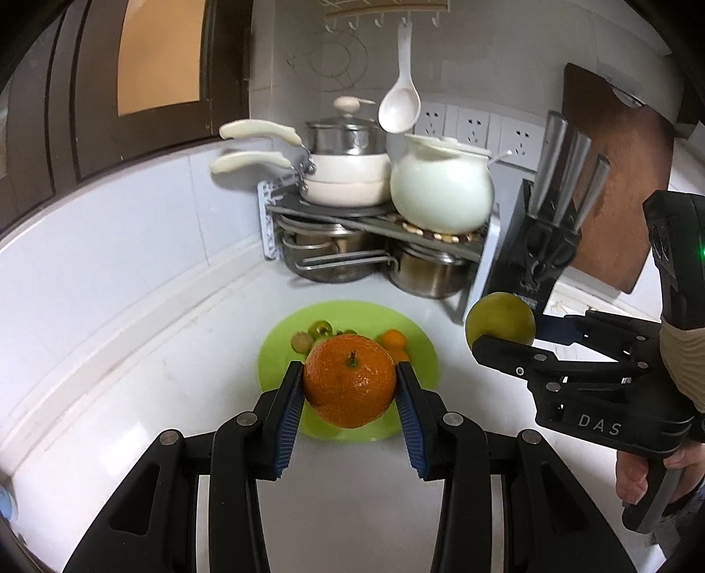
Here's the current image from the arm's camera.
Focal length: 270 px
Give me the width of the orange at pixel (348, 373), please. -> The orange at pixel (348, 373): about 0.037 meters.
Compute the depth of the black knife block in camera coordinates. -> Roughly 0.341 meters from the viewpoint.
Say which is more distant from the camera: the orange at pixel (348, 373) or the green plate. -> the green plate
